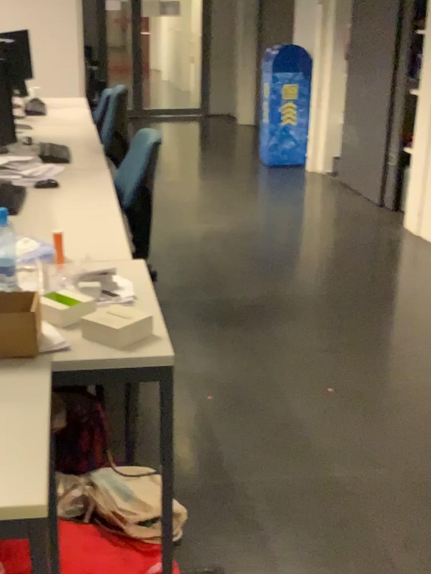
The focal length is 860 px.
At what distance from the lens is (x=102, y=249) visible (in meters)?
2.88

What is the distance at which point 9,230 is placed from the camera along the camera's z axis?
2877 millimetres

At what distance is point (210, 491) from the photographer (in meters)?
2.77

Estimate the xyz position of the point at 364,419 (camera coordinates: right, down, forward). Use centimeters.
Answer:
(56, 50, 328)

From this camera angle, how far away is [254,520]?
2613 millimetres

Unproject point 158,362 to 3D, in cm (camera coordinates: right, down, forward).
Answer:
(-13, 17, 197)

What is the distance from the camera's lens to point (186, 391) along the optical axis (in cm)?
350

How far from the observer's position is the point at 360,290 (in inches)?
187

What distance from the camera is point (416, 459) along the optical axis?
2992 mm

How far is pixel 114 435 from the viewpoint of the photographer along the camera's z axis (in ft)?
10.1

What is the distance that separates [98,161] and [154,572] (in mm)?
2540

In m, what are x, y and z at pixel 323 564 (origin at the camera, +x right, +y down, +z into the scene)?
(0.31, 0.78, 2.41)

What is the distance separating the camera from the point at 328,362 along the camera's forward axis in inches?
149
